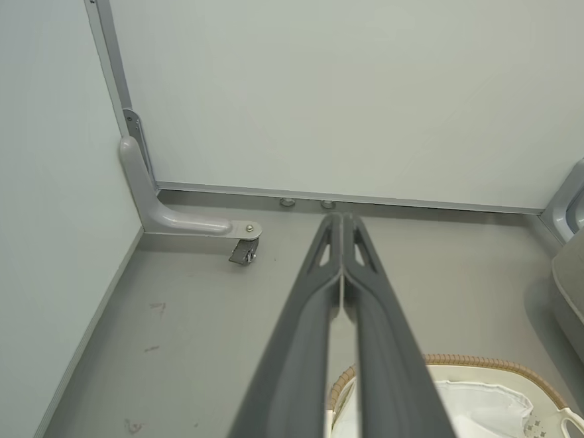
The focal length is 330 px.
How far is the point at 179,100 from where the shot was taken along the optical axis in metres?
0.580

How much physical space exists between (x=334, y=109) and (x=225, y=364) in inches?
18.32

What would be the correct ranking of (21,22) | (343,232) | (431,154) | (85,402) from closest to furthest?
1. (343,232)
2. (21,22)
3. (85,402)
4. (431,154)

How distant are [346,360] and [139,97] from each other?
0.563 m

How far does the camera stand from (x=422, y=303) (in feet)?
2.003

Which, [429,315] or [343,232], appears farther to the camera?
[429,315]

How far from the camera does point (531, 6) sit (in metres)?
0.451

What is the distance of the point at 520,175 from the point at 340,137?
425mm

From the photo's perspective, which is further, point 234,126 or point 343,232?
point 234,126

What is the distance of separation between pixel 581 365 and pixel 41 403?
806mm

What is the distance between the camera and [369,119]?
592 mm

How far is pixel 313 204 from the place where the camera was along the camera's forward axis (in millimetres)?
809

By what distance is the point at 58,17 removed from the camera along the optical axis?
1.129ft

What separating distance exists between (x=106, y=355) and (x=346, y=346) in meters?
0.367

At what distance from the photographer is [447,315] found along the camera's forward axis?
0.592 m

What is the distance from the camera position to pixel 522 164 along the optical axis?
0.646 m

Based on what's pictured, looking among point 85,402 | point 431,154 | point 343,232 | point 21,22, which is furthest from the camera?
point 431,154

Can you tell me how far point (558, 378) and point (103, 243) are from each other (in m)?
0.761

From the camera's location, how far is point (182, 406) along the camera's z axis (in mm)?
475

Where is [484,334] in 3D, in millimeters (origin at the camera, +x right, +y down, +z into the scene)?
(356, 216, 563)

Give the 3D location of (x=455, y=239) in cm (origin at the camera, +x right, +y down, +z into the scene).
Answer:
(39.6, 5.0, 74.3)

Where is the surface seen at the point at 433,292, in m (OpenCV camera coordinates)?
(0.287, 0.150, 0.630)

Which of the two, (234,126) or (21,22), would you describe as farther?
(234,126)
